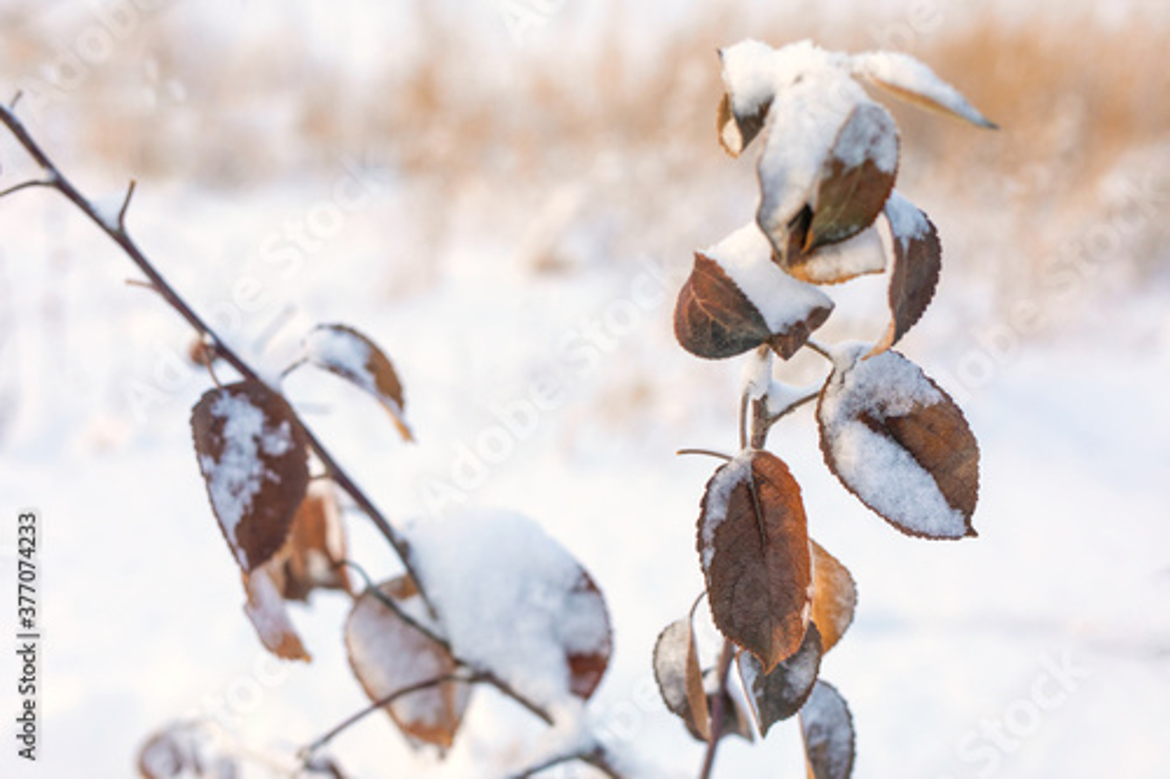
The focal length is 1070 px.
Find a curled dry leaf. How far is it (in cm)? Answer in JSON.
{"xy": [756, 555], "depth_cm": 30.2}
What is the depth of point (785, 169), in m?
0.256
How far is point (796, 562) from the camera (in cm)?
29.8
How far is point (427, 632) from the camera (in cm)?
43.5
